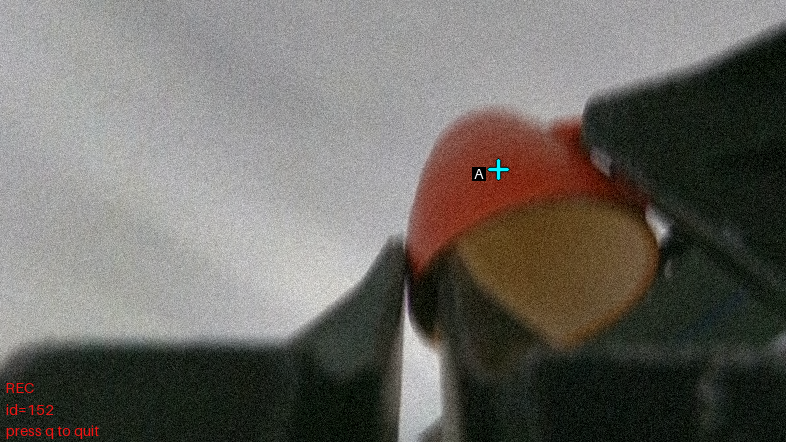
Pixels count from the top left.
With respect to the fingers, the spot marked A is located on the right.
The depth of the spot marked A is 12 cm.
